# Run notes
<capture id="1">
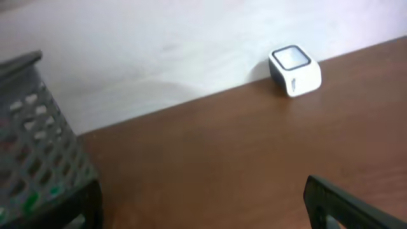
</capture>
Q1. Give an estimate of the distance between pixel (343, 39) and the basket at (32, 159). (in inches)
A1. 30.4 inches

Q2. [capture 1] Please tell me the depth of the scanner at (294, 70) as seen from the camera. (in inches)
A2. 19.3 inches

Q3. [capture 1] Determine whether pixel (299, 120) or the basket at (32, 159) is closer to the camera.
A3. the basket at (32, 159)

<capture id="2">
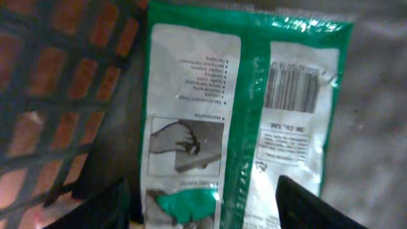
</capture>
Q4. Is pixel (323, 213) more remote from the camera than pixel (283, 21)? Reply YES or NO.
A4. NO

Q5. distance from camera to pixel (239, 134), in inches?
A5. 5.5 inches

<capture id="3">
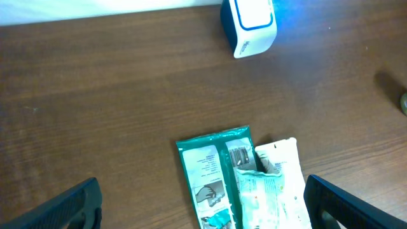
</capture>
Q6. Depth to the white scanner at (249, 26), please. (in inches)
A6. 15.3 inches

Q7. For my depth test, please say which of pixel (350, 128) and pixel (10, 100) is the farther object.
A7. pixel (350, 128)

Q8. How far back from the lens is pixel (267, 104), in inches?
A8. 17.0 inches

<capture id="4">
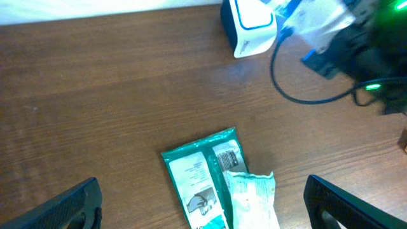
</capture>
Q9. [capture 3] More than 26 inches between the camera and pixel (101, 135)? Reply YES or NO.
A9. NO

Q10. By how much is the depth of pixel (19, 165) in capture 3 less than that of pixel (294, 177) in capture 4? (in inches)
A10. 3.1 inches

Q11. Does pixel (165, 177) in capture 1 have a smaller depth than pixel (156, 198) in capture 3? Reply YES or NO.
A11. NO

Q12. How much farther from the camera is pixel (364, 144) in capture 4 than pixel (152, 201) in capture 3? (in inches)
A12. 4.1 inches

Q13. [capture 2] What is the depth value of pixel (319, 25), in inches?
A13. 5.6 inches

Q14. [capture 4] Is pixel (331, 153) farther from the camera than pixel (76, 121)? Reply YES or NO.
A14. YES

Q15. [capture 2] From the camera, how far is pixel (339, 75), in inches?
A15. 5.7 inches

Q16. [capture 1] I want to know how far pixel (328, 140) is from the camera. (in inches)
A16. 15.0 inches

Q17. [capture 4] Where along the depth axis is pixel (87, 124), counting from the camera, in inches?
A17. 14.0 inches

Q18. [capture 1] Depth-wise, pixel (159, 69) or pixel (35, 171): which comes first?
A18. pixel (35, 171)

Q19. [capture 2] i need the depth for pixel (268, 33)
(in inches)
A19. 5.6 inches

